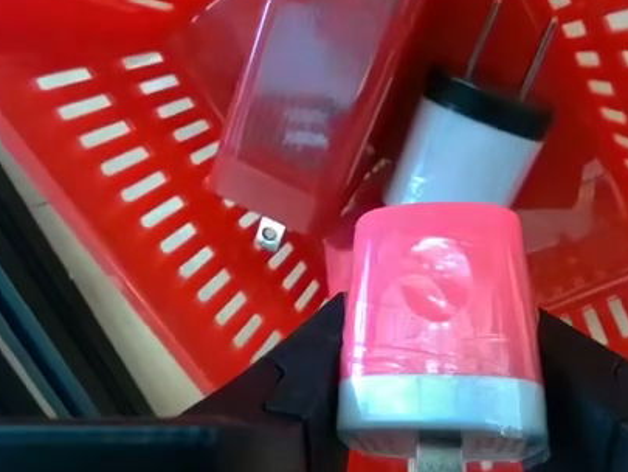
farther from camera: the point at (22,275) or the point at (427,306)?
the point at (22,275)
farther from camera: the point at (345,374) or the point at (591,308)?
the point at (591,308)
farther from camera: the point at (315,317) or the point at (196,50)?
the point at (196,50)
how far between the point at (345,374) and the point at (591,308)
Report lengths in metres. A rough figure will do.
0.10 meters
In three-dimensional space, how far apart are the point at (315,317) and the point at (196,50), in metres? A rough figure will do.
0.09 meters
